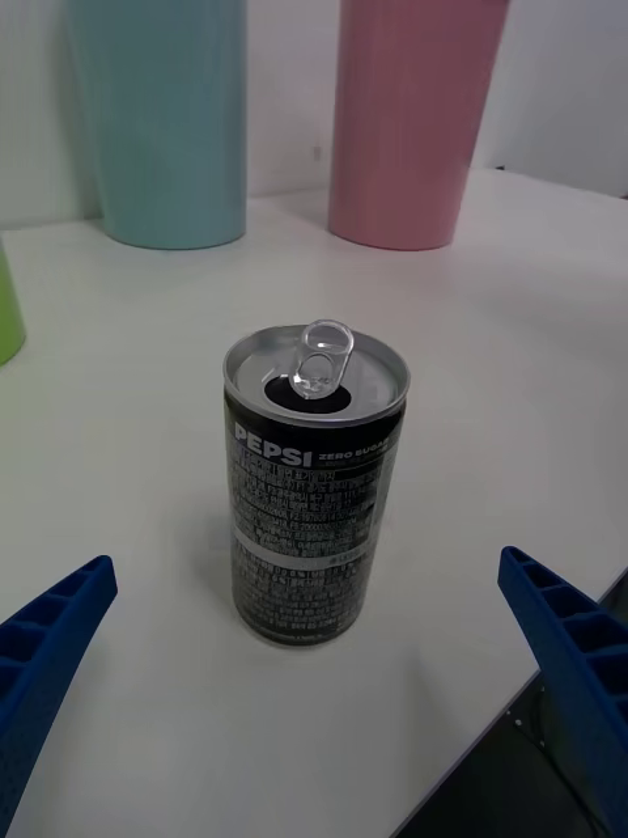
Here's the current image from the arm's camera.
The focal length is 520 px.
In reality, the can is 49 millimetres wide.
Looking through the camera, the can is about 137 millimetres away.
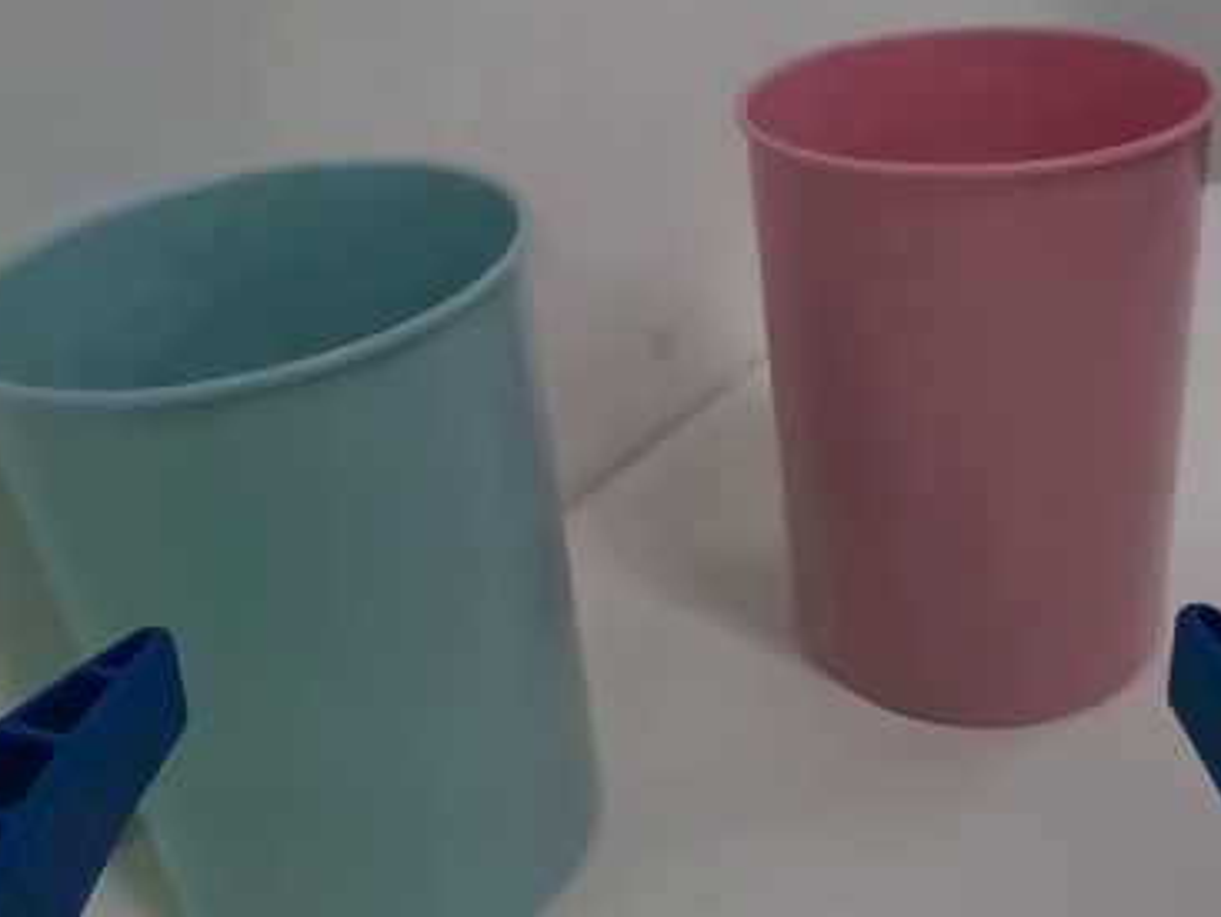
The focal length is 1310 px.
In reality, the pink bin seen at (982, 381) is 146 millimetres wide.
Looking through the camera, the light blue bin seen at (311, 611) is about 347 millimetres away.
